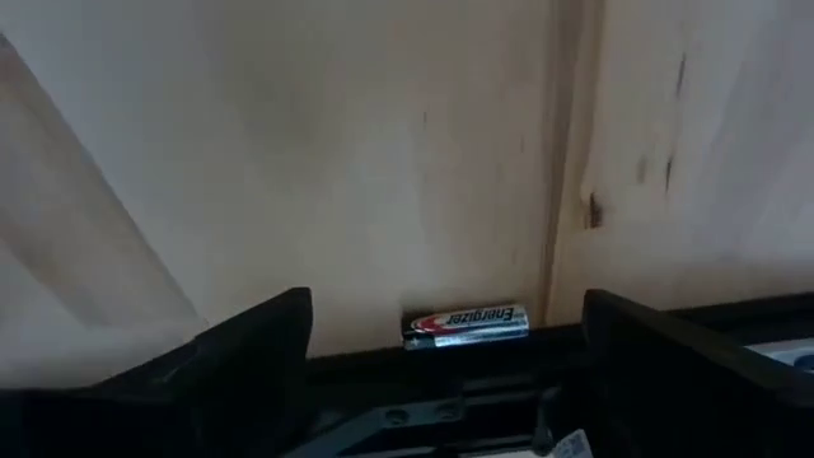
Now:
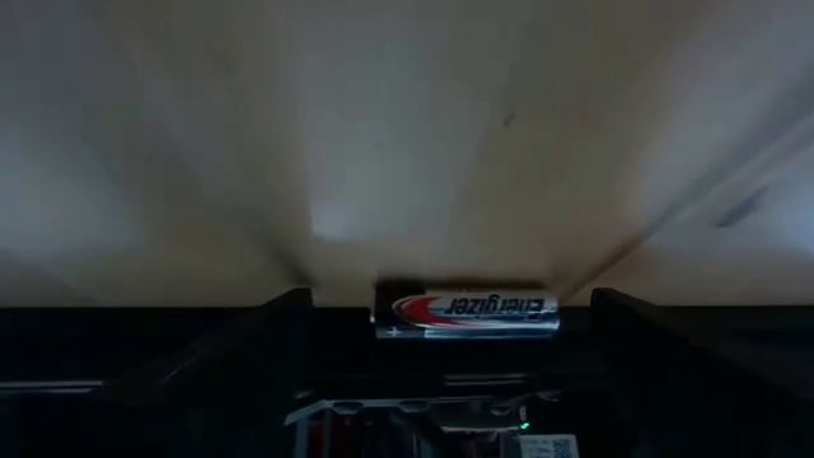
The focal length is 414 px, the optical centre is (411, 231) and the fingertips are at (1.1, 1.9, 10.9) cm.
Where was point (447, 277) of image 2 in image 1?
[448, 306]
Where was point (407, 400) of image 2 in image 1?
[441, 403]
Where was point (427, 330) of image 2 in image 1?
[436, 336]
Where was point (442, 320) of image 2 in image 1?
[445, 329]
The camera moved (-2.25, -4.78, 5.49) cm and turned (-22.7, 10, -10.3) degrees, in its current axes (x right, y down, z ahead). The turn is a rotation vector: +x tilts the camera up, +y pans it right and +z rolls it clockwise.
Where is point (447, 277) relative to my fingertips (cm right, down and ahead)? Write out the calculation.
In image 1: (448, 306)
Lens distortion: small
Without the rotation = (448, 306) rotated by (22.7, -10, 10.3) degrees = (376, 139)
Disparity in y = 139 - 277 = -138 px
Pixels from centre = 139 - 231 = -92 px
Depth = (focal length × move down - pixels from centre × move ahead) / disparity = (414 × (-4.78) - (-92) × 5.49) / (-138) = (-1978.92 - (-505.08)) / (-138) = -1473.84 / (-138) = 10.7 cm
Right of the camera = (x - centre x) × depth / focal length = (447 - 411) × 10.7 / 414 = 0.9 cm
Down from the camera = (y - centre y) × depth / focal length = (277 - 231) × 10.7 / 414 = 1.2 cm
Offset = (right, down, depth) - fingertips = (0.9, 1.2, 10.7) - (1.1, 1.9, 10.9) = (-0.2, -0.7, -0.2) cm
Between the fingers? yes
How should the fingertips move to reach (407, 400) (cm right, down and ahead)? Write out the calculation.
In image 1: (441, 403)
Lens distortion: small
Without the rotation = (441, 403) rotated by (22.7, -10, 10.3) degrees = (354, 227)
Disparity in y = 227 - 400 = -173 px
Pixels from centre = 227 - 231 = -4 px
Depth = (focal length × move down - pixels from centre × move ahead) / disparity = (414 × (-4.78) - (-4) × 5.49) / (-173) = (-1978.92 - (-21.96)) / (-173) = -1956.96 / (-173) = 11.3 cm
Right of the camera = (x - centre x) × depth / focal length = (407 - 411) × 11.3 / 414 = -0.1 cm
Down from the camera = (y - centre y) × depth / focal length = (400 - 231) × 11.3 / 414 = 4.6 cm
Offset = (right, down, depth) - fingertips = (-0.1, 4.6, 11.3) - (1.1, 1.9, 10.9) = (-1.2, 2.7, 0.4) cm
Between the fingers? no
